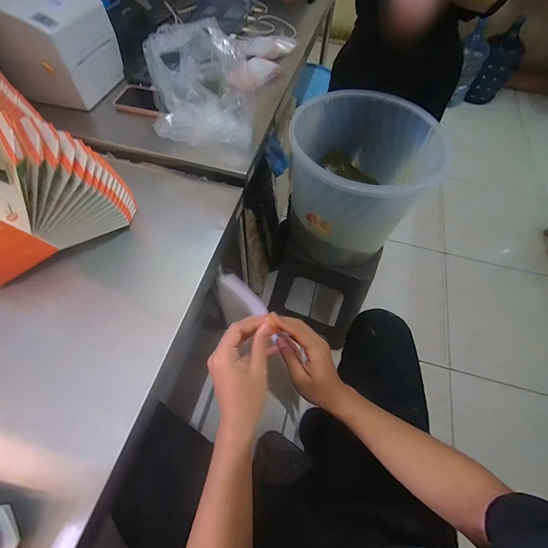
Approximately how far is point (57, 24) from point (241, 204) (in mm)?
441

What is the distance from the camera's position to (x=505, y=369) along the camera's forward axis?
1.286m

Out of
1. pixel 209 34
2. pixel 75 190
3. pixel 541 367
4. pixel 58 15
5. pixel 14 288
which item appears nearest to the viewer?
pixel 75 190

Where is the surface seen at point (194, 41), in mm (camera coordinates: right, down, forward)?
(-173, -507, 630)

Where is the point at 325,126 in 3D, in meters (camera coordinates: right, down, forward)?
(0.136, -0.389, 0.759)

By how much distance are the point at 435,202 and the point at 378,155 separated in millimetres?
922

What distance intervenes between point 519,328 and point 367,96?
3.903 ft

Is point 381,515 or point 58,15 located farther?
point 58,15

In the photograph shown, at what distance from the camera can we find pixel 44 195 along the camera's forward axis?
380mm

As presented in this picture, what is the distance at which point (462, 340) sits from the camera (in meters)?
1.402

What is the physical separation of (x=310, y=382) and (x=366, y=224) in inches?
18.72

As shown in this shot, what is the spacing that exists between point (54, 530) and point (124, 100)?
0.861 metres

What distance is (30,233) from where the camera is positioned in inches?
15.74

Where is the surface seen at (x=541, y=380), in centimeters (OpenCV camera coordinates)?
(110.4, 44.0, 119.0)

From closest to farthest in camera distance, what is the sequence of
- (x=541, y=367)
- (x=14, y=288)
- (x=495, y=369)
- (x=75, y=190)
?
1. (x=75, y=190)
2. (x=14, y=288)
3. (x=541, y=367)
4. (x=495, y=369)

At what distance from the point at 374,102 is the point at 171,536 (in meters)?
0.926

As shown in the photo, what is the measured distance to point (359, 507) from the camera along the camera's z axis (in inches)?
16.83

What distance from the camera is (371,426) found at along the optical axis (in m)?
0.410

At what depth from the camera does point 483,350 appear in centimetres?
134.4

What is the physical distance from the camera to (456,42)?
0.698m

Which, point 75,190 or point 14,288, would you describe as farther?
point 14,288

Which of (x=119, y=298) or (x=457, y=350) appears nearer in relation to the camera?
(x=119, y=298)

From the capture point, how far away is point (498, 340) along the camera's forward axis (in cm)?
129.6
